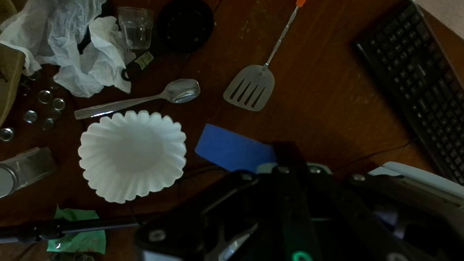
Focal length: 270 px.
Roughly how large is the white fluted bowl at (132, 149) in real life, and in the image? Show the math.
Real span ~ 15.7 cm
Edges: (84, 169), (185, 136)
Apparent span = sqrt((185 - 84)**2 + (169 - 136)**2) = 106 px
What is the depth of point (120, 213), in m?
0.473
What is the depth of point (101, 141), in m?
0.413
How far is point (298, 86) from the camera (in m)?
0.486
